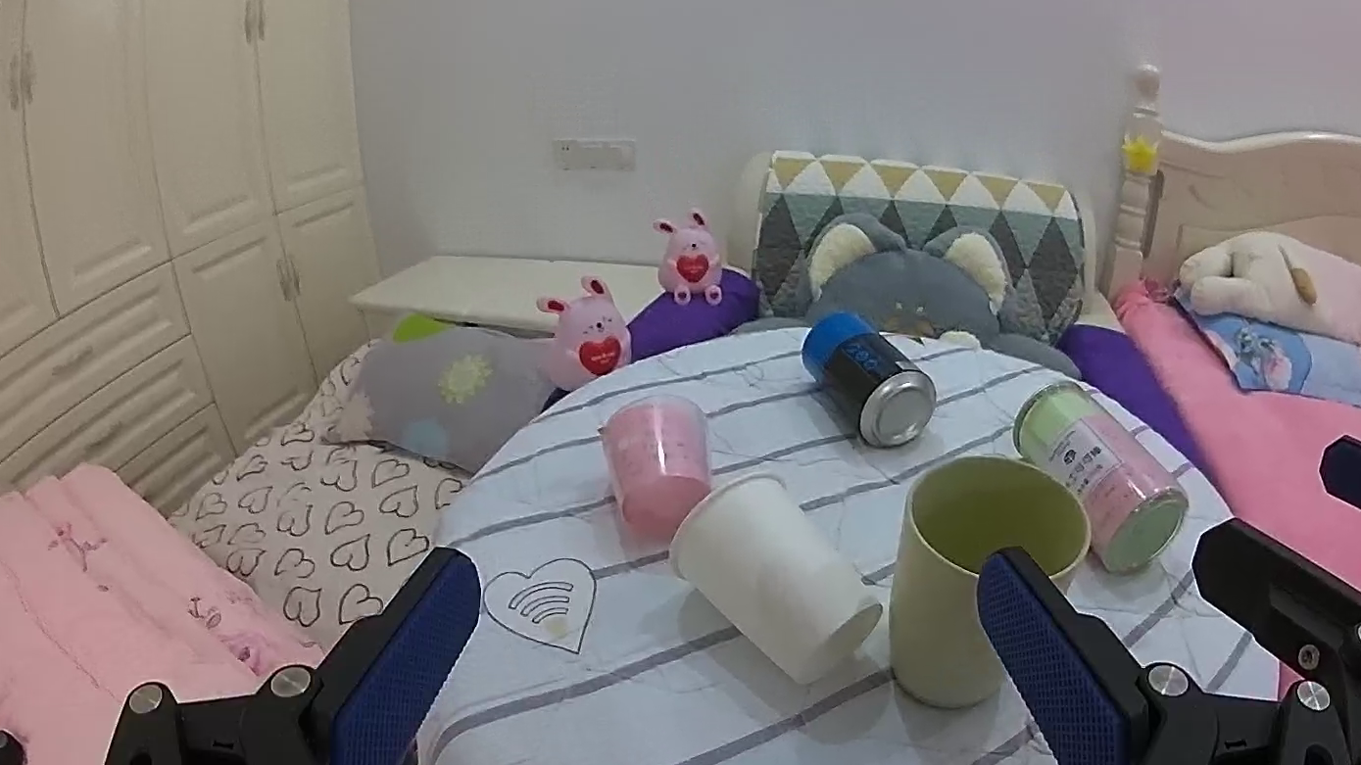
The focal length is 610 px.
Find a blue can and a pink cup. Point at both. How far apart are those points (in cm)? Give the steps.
Blue can: pixel (882, 390), depth: about 40.8 cm
Pink cup: pixel (658, 456), depth: about 33.8 cm
Difference across the image: about 15.0 cm
Depth difference = 40.8 - 33.8 = 7.0 cm
Total distance = sqrt(difference across the image^2 + depth difference^2) = sqrt(15.0^2 + 7.0^2) = 16.6 cm
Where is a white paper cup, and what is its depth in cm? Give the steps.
Location: (756, 557)
Opposite edges: (728, 619), (823, 536)
Apparent size = sqrt((823 - 728)^2 + (619 - 536)^2) = 126 px
Actual size: about 5.8 cm
Depth = focal length * actual size / apparent size = 610 * 5.8 / 126 = 28.1 cm
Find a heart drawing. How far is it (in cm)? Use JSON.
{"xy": [544, 606], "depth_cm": 29.7}
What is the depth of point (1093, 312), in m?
1.036
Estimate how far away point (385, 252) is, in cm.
185.8
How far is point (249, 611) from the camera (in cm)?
55.1
